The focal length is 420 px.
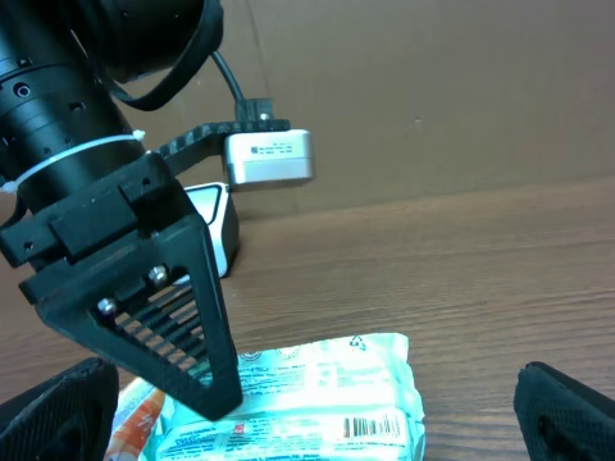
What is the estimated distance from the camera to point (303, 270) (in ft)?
1.63

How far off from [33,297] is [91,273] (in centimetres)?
2.0

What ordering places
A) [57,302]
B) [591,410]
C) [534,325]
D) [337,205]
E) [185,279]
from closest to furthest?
[591,410] → [57,302] → [185,279] → [534,325] → [337,205]

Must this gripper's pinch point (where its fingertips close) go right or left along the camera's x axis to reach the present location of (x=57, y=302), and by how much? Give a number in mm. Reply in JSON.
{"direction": "left", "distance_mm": 87}

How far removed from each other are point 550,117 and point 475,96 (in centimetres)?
10.0

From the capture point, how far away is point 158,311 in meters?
0.17

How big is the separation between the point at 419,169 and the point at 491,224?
5.48 inches

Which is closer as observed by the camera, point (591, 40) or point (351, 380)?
point (351, 380)

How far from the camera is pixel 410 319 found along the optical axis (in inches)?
14.88

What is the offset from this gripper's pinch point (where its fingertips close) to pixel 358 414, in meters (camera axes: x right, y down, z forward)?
(0.019, 0.044, 0.082)

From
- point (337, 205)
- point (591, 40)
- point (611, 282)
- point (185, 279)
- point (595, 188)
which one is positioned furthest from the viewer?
point (337, 205)

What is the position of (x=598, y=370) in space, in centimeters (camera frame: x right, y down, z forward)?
(20.6, 9.9, 28.6)

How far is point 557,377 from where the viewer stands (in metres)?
0.08

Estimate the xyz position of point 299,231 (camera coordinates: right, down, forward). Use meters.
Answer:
(-0.012, 0.001, 0.602)

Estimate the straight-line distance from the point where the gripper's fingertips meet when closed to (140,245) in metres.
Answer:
0.09

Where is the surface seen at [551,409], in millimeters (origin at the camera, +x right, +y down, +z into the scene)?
(48, 35, 80)

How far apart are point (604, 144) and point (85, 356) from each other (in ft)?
2.21

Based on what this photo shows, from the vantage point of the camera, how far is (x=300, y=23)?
535mm

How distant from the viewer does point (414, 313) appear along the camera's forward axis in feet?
1.26

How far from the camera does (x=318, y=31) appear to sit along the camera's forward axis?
535mm

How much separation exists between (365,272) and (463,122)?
0.837 ft

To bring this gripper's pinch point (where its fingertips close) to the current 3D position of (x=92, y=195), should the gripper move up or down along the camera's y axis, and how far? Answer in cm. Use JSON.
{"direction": "up", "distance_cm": 4.7}

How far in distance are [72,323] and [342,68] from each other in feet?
1.61

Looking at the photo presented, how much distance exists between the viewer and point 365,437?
0.17m

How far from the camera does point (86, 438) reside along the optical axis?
85 mm

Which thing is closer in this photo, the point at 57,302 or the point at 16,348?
the point at 57,302

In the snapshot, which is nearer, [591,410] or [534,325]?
[591,410]
